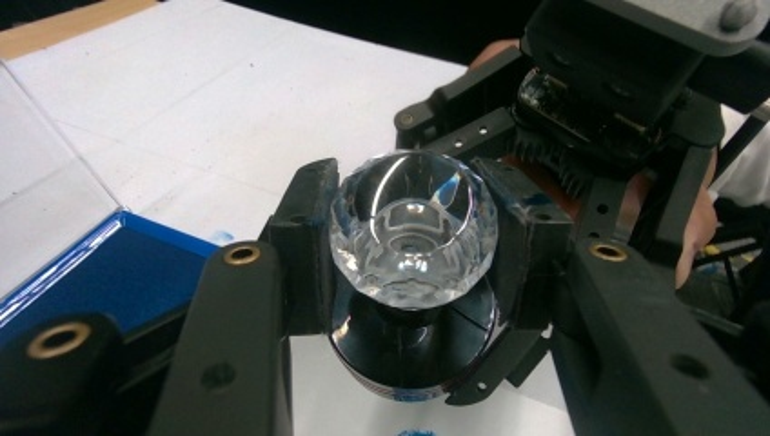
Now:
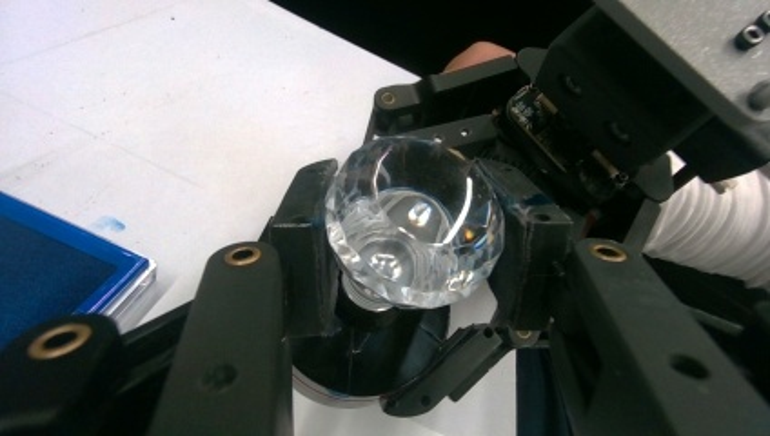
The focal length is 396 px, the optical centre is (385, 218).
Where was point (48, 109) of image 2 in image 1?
[170, 155]
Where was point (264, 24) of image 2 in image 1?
[326, 52]
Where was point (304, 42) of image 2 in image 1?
[363, 60]
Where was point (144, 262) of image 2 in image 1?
hidden
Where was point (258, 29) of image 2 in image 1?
[322, 58]
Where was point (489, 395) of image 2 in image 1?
hidden
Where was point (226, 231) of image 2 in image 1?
hidden
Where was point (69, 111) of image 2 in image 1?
[185, 154]
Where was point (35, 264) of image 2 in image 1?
[174, 269]
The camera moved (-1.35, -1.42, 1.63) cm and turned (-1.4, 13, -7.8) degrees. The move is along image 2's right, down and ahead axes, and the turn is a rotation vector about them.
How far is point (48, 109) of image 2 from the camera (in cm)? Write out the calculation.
Same point in image 1: (170, 155)
Lens distortion: small
Corrected for the turn = (170, 155) rotated by (1.4, -13, 7.8) degrees = (47, 93)
Shift in y = 93 − 109 = -16 px
Pixels from centre = 93 − 218 = -125 px
Depth = (focal length × move down − pixels from centre × move ahead) / shift = (396 × (-1.42) − (-125) × 1.63) / (-16) = (-562.32 − (-203.75)) / (-16) = -358.57 / (-16) = 22.4 cm
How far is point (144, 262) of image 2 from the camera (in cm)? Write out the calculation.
Same point in image 1: hidden, so can't triangulate
Depth by eye ≈ 16.8 cm
